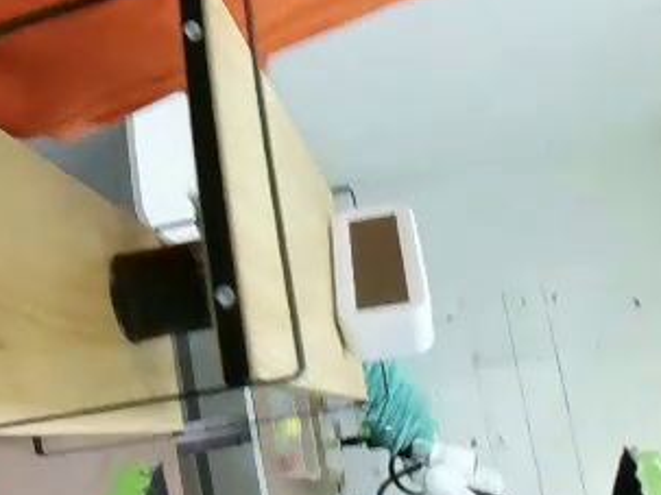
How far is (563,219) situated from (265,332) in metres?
3.635

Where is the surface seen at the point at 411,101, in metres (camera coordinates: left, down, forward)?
(-0.346, -0.631, 3.364)

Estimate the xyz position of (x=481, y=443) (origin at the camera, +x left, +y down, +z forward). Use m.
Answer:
(-0.709, 0.931, 3.628)

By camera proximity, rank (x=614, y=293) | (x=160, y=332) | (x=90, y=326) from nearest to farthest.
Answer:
(x=90, y=326), (x=160, y=332), (x=614, y=293)

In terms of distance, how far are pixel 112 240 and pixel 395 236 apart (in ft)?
0.791

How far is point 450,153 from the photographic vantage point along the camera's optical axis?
3.830 m

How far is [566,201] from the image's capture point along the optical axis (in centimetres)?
378.3

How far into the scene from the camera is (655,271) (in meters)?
3.639

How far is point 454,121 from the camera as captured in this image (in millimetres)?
3545

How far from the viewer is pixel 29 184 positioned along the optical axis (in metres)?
0.527

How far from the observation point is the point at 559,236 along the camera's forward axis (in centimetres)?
375.7

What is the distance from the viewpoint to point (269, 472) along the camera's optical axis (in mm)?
2077

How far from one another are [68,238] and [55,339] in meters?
0.089

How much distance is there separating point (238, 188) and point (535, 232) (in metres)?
3.593

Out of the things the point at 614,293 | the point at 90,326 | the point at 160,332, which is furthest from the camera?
the point at 614,293

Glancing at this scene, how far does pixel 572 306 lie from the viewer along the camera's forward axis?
368.4 cm

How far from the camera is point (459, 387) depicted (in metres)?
3.700

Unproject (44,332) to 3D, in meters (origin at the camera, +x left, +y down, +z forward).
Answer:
(0.193, 0.057, 0.510)

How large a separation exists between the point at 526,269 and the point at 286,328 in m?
3.541

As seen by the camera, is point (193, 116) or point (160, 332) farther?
point (160, 332)

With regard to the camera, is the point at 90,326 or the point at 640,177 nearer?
the point at 90,326

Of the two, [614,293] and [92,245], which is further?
[614,293]

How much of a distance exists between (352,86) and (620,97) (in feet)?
4.092
